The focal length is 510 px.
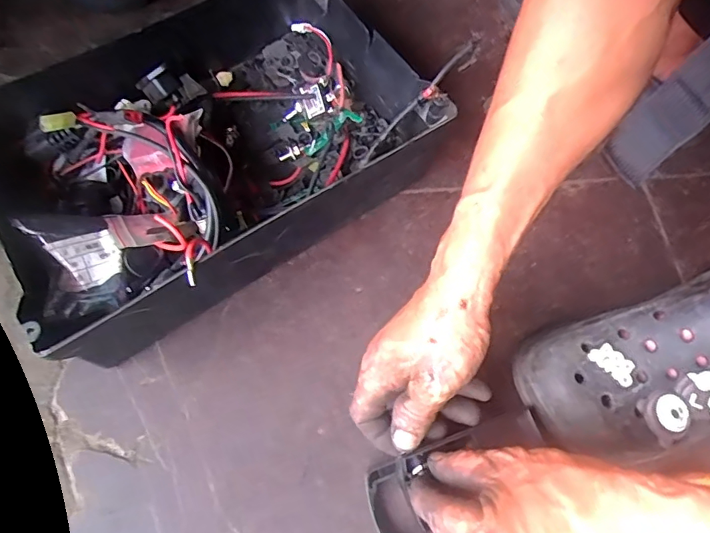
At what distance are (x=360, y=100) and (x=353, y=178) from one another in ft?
0.456

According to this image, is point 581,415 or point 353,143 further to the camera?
point 353,143

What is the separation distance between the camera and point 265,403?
0.376m

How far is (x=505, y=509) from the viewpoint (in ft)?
0.891

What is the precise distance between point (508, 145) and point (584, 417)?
0.187m

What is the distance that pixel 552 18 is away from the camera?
0.900ft

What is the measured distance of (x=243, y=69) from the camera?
48.6 cm

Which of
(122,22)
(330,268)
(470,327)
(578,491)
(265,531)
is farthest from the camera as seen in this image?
(122,22)

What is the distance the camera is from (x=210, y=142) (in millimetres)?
417

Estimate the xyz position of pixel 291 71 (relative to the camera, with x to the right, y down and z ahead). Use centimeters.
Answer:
(-6.1, -18.8, 47.9)

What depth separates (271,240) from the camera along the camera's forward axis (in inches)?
14.29

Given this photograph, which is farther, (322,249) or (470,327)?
(322,249)

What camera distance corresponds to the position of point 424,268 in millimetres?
425

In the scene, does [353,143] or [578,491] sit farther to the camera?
[353,143]

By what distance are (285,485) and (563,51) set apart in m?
0.325

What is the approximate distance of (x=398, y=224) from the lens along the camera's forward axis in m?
0.442

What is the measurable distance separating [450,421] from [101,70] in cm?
37.7

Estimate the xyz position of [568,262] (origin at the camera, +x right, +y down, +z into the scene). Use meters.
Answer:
(0.182, -0.004, 0.445)

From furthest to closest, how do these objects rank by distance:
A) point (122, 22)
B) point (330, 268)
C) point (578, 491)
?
point (122, 22)
point (330, 268)
point (578, 491)

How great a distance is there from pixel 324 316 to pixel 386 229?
9.5 cm

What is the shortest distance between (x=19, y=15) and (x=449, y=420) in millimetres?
566

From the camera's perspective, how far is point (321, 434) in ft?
1.221

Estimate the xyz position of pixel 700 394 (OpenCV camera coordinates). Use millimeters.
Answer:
(223, 82, 345)
